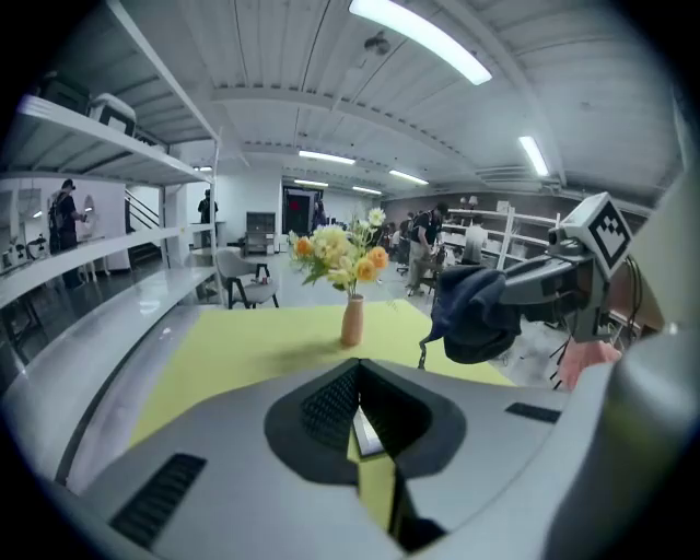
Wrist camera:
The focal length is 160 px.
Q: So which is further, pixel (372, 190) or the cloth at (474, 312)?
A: Pixel (372, 190)
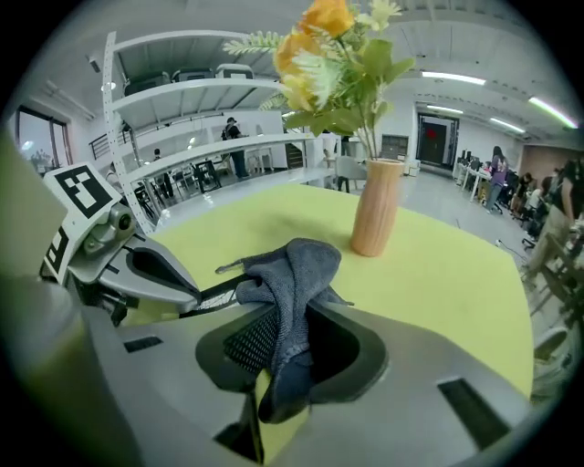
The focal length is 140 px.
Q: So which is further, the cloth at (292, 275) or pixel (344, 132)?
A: Pixel (344, 132)
